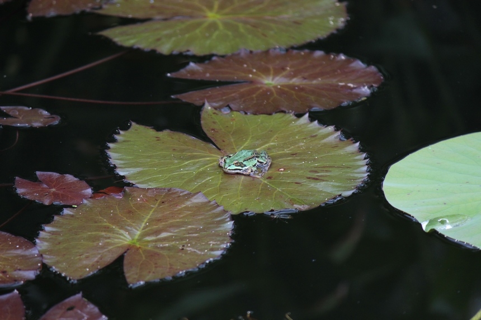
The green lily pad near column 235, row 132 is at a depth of 61.3 cm.
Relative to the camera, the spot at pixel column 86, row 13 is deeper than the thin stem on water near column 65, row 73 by 11.3 cm.
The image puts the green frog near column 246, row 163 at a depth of 55.7 cm.
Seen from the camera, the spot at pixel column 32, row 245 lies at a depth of 50.8 cm.
